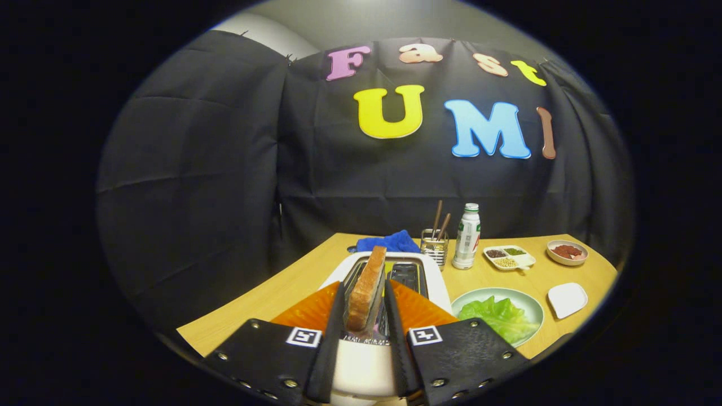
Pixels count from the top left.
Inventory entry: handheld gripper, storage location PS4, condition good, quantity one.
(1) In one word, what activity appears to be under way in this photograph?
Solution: Cooking
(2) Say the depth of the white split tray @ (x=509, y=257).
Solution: approx. 17.3 inches
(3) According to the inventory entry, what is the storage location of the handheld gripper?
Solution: PS4
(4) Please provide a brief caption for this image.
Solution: Gripper holding food above a tabletop grill
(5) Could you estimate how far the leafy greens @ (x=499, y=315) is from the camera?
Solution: approx. 7.9 inches
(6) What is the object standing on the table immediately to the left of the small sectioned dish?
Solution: A white bottle
